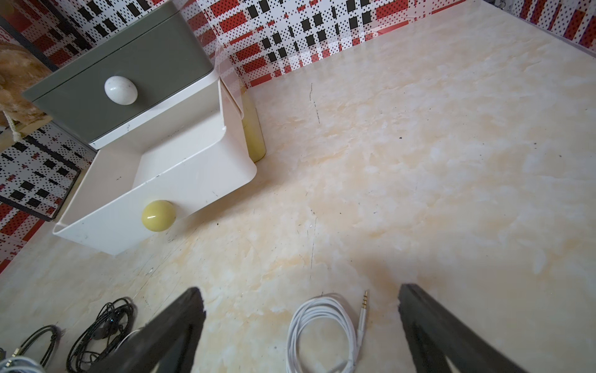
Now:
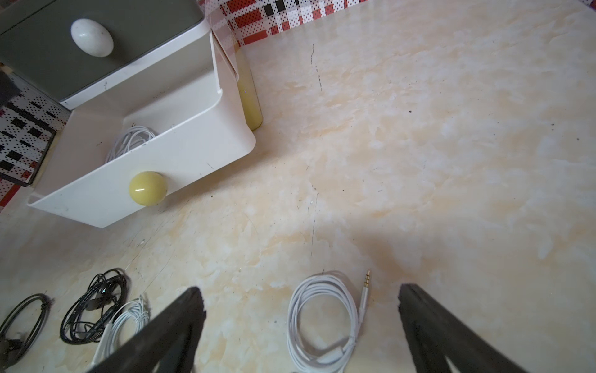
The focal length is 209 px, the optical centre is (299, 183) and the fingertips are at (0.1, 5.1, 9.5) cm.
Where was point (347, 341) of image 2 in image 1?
[346, 365]
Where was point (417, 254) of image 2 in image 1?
[413, 272]
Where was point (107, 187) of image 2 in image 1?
[123, 216]
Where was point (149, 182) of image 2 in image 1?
[160, 210]
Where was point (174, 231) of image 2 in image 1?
[181, 259]
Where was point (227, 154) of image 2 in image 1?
[230, 182]
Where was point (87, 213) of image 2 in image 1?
[103, 241]
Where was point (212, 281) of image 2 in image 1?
[215, 307]
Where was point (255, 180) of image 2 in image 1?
[258, 207]
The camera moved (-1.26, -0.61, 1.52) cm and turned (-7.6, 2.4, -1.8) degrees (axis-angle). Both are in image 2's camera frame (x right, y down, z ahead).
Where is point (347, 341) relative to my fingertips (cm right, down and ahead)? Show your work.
Same point in image 1: (346, 365)
Lens distortion: small
Corrected for the turn = (346, 365) rotated by (7.6, -2.4, 1.8) degrees = (328, 321)
Shift in y = 321 - 341 = -20 px
Pixels from centre = 321 - 183 = 138 px
Depth = (focal length × move down - pixels from centre × move ahead) / shift = (209 × (-0.61) - 138 × 1.52) / (-20) = (-127.49 - 209.76) / (-20) = -337.25 / (-20) = 16.9 cm
Right of the camera ≈ 3.9 cm
Down from the camera ≈ 12.0 cm
From the fingertips = (right, down, depth) - fingertips = (3.9, 12.0, 16.9) - (0.1, 5.1, 9.5) = (3.8, 6.9, 7.4) cm
Between the fingers? no
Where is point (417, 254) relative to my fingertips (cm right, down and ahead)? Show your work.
Same point in image 1: (413, 272)
Lens distortion: small
Corrected for the turn = (413, 272) rotated by (7.6, -2.4, 1.8) degrees = (395, 242)
Shift in x = 395 - 417 = -22 px
Pixels from centre = 395 - 299 = 96 px
Depth = (focal length × move right - pixels from centre × move ahead) / shift = (209 × (-1.26) - 96 × 1.52) / (-22) = (-263.34 - 145.92) / (-22) = -409.26 / (-22) = 18.6 cm
Right of the camera ≈ 10.5 cm
Down from the camera ≈ 5.9 cm
From the fingertips = (right, down, depth) - fingertips = (10.5, 5.9, 18.6) - (0.1, 5.1, 9.5) = (10.4, 0.8, 9.1) cm
Between the fingers? no
